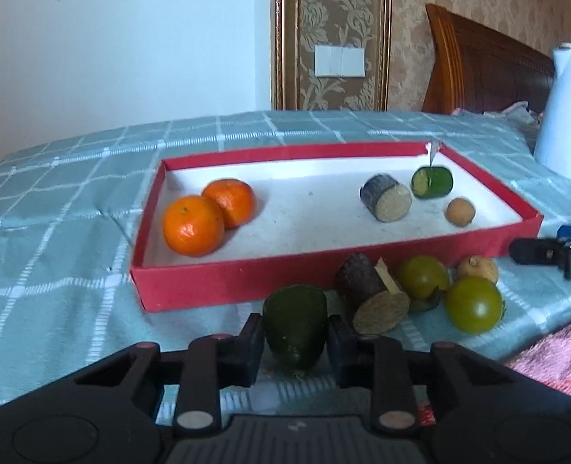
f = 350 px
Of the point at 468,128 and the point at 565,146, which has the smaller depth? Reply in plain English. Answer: The nearer one is the point at 565,146.
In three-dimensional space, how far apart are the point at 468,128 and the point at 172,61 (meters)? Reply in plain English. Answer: About 0.715 meters, straight-line.
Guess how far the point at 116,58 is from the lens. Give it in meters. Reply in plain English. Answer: 0.692 meters.
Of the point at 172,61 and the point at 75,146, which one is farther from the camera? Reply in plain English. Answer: The point at 172,61 is farther.
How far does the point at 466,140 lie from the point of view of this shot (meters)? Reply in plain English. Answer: Its depth is about 0.543 meters.
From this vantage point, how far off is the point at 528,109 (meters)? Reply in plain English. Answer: I'd say 1.351 meters.
